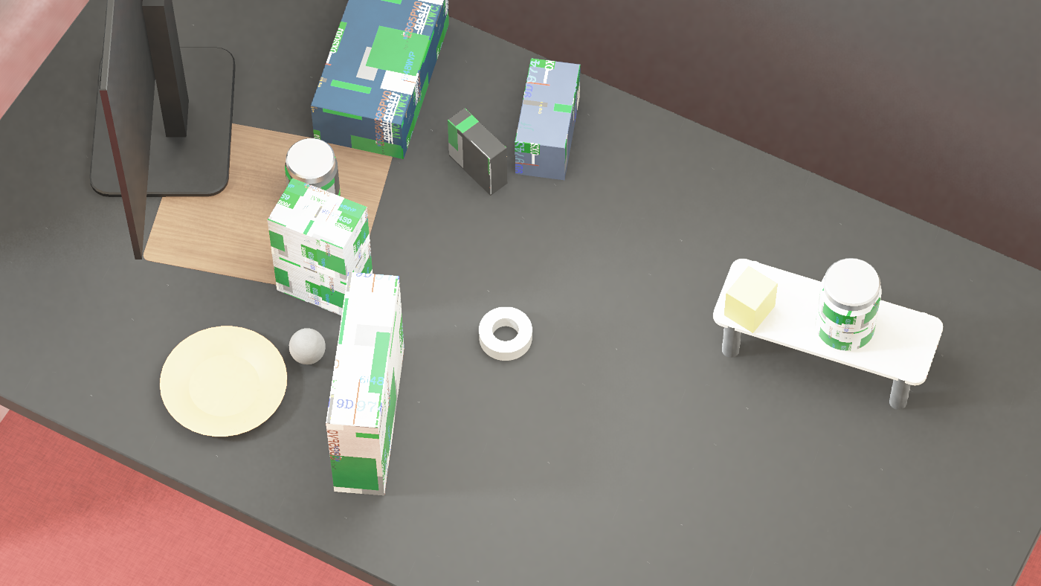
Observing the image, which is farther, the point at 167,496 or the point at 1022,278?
the point at 167,496

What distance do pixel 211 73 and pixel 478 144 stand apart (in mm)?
375

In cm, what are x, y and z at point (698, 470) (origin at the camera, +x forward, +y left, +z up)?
(357.9, -20.6, -20.5)

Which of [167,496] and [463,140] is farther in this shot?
[167,496]

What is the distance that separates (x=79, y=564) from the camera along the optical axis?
14.166ft

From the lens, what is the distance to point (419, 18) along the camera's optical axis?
3821 mm

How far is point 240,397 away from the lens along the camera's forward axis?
11.902ft

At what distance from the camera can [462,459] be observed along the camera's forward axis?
11.773 feet

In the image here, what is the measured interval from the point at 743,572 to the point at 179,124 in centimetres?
89.5

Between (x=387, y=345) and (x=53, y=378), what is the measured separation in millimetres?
437

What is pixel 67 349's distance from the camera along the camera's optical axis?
3.667 m

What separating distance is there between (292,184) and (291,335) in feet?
0.634

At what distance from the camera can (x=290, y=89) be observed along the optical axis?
3861 mm

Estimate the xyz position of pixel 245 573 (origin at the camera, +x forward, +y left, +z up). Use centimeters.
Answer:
(431.0, 38.3, -39.1)

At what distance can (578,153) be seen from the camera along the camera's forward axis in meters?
3.809

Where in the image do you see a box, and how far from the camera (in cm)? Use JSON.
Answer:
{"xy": [477, 151], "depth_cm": 372.3}

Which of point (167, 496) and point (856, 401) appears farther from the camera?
point (167, 496)

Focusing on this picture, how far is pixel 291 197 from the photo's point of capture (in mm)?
3588
